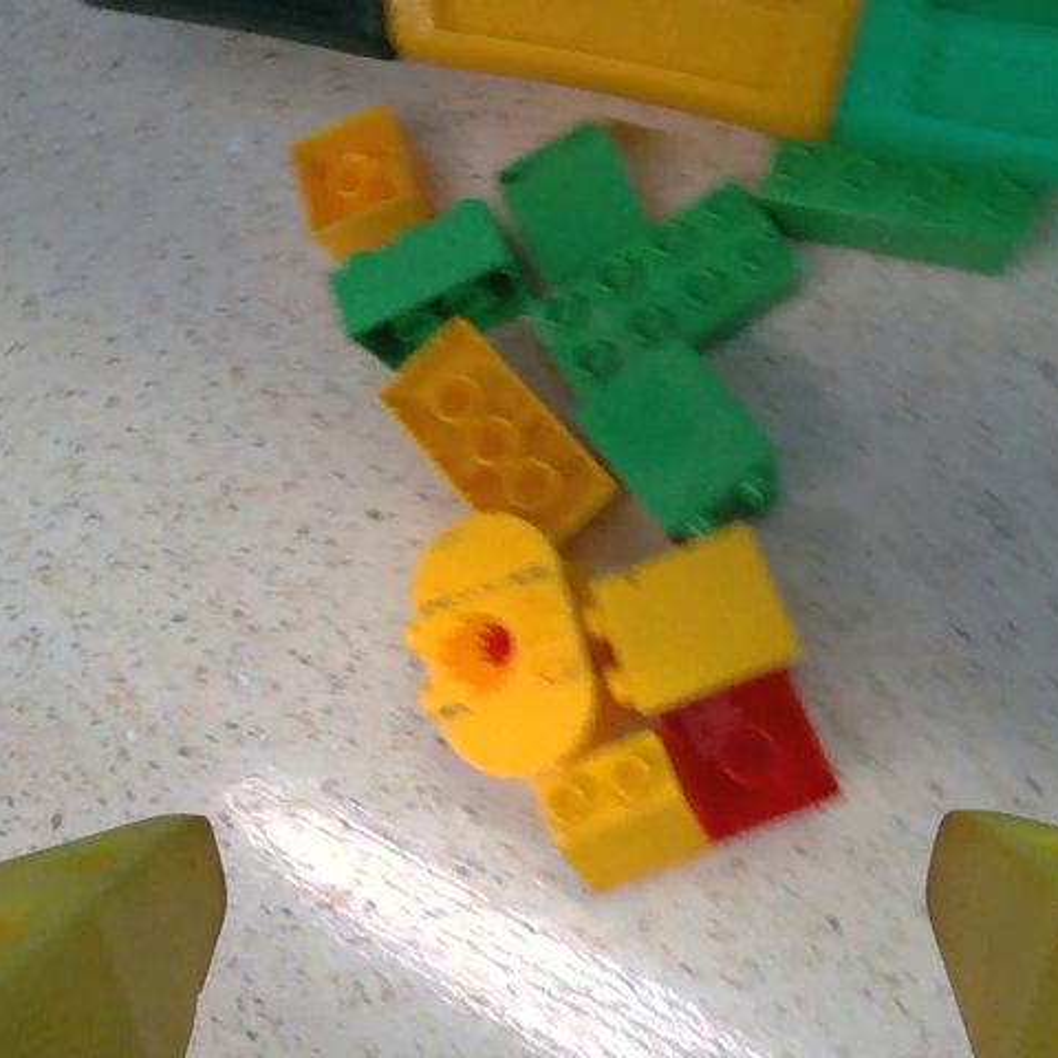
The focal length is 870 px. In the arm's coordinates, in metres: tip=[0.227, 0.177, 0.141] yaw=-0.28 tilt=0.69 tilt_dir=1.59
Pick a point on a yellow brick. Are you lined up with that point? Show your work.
Yellow brick: at (624, 825)
Spot straight below the gripper: (683, 778)
Error right in the picture: about -0.013 m
Error up in the picture: about -0.011 m
Picture right, in the arm's axes = (cos(yaw), sin(yaw)) = (cos(-0.28), sin(-0.28)) = (0.961, -0.276)
Picture up, in the arm's axes = (-sin(yaw), cos(yaw)) = (0.276, 0.961)
Move = error right * picture right + error up * picture up = -0.013 * (0.961, -0.276) + (-0.011) * (0.276, 0.961) = (-0.016, -0.007) m
New position = tip + move = (0.227, 0.177) + (-0.016, -0.007) = (0.211, 0.170) m
Length of the move = sqrt((-0.016)^2 + (-0.007)^2) = 0.017 m
Lined up (within 0.02 m)? 0.017 < 0.02, so yes
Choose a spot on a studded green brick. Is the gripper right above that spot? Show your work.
Studded green brick: at (717, 265)
Spot straight below the gripper: (683, 778)
Error right in the picture: about 0.013 m
Error up in the picture: about 0.124 m
Picture right, in the arm's axes = (cos(yaw), sin(yaw)) = (cos(-0.28), sin(-0.28)) = (0.961, -0.276)
Picture up, in the arm's axes = (-sin(yaw), cos(yaw)) = (0.276, 0.961)
Move = error right * picture right + error up * picture up = 0.013 * (0.961, -0.276) + 0.124 * (0.276, 0.961) = (0.047, 0.116) m
New position = tip + move = (0.227, 0.177) + (0.047, 0.116) = (0.274, 0.293) m
Length of the move = sqrt(0.047^2 + 0.116^2) = 0.125 m
Lined up (within 0.02 m)? 0.125 >= 0.02, so no
